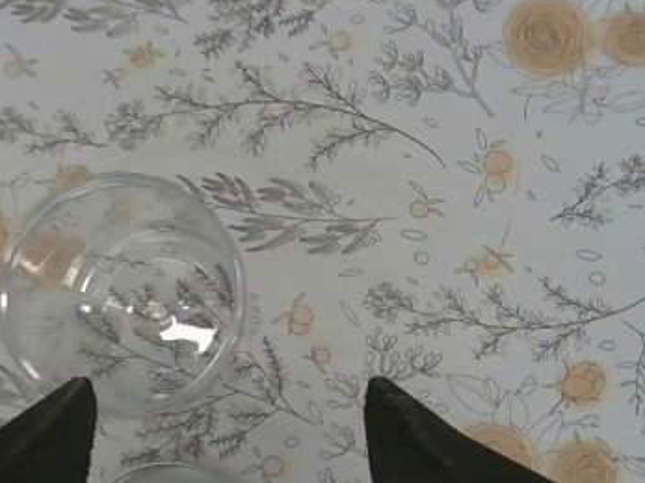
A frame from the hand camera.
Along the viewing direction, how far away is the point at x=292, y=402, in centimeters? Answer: Around 32.8 centimeters.
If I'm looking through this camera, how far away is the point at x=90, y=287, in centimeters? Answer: The camera is 33.3 centimeters from the point at x=90, y=287.
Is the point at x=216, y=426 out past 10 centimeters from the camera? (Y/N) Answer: Y
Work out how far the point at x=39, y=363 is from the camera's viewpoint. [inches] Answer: Roughly 12.8 inches from the viewpoint.
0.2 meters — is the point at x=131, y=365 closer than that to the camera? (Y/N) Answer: N
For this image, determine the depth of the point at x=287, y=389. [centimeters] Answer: The point at x=287, y=389 sits about 32.9 centimeters away.
